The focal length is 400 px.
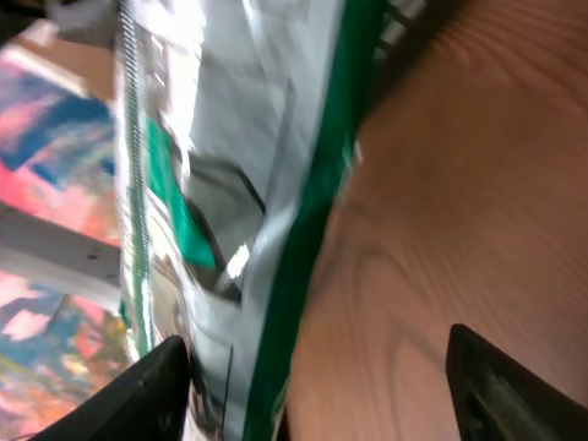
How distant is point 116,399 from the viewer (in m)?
0.065

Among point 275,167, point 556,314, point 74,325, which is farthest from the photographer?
point 74,325

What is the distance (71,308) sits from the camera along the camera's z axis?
4.362ft

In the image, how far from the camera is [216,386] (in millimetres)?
89

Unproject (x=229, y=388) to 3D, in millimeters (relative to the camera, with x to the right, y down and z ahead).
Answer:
(-14, 38, 89)

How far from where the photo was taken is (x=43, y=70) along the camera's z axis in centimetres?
92.7

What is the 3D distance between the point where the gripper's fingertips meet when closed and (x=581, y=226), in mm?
235

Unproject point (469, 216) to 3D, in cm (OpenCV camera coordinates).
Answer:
(14.6, -0.4, 32.5)

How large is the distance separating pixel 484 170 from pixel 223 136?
1.031 feet

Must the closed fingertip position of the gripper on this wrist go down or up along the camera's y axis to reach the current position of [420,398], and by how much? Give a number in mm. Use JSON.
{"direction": "down", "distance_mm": 97}

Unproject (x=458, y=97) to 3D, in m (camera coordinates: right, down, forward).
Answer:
(0.172, -0.128, 0.406)

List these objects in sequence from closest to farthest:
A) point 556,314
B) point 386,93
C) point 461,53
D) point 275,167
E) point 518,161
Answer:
point 275,167
point 556,314
point 518,161
point 461,53
point 386,93

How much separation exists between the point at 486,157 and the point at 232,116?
1.054 feet

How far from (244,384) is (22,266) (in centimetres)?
38.7

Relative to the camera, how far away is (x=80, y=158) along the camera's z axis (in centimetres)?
103.0

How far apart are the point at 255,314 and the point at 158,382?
2.2cm

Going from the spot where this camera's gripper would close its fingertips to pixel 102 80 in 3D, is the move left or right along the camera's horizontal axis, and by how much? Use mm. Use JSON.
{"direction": "left", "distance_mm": 454}

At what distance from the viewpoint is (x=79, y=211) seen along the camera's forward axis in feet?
3.595

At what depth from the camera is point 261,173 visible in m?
0.075

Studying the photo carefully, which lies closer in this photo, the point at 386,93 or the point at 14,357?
the point at 386,93

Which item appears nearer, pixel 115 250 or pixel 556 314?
pixel 556 314

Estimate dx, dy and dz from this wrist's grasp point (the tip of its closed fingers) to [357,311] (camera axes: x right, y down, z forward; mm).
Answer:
(60, 57, 300)

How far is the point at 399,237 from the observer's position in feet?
1.280

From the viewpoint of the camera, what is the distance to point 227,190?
0.078m

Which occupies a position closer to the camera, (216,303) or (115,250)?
(216,303)

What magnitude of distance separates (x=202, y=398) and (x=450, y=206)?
0.307 m

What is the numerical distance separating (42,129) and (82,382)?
0.970 metres
